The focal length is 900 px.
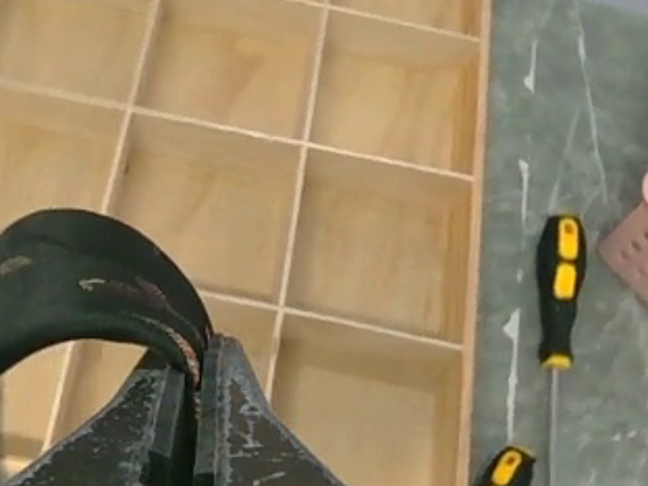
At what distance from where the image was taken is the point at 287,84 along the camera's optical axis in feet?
2.022

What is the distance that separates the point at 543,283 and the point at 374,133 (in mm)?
148

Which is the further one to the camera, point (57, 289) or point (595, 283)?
point (595, 283)

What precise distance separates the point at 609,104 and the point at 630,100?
1.8 centimetres

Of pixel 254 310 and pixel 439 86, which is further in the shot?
pixel 439 86

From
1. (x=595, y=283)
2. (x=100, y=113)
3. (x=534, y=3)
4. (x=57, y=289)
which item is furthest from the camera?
(x=534, y=3)

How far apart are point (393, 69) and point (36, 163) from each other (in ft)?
0.839

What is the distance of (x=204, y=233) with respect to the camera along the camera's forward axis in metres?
0.560

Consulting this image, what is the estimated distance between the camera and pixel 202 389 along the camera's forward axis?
0.369 ft

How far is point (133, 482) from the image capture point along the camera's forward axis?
81 mm

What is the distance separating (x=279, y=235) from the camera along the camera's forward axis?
0.563 m

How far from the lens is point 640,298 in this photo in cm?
61.1

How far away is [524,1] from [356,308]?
11.69 inches

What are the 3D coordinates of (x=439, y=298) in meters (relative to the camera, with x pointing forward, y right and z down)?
(0.574, 0.071, 0.035)

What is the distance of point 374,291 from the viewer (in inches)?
22.48

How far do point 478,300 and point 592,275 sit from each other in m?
0.085

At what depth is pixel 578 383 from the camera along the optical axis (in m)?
0.581

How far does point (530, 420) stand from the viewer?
56.4cm

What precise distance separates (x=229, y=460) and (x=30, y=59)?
546 millimetres

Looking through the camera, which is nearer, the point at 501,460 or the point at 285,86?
the point at 501,460

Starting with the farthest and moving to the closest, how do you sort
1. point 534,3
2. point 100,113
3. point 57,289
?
point 534,3 → point 100,113 → point 57,289

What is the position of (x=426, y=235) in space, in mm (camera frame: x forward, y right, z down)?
(592, 65, -5)

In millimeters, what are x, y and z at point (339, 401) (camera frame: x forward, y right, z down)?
(538, 8, 95)
